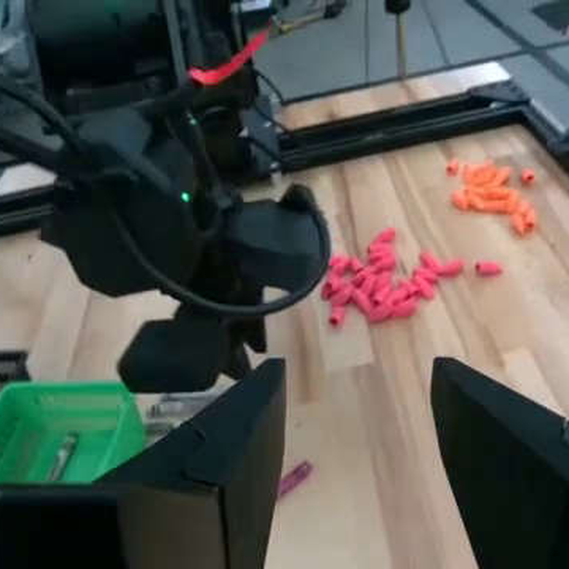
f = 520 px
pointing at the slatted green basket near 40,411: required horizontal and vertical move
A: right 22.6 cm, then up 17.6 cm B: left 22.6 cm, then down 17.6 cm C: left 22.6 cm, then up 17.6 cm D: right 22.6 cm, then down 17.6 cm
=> B
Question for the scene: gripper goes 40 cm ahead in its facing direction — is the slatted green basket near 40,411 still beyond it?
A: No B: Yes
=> A
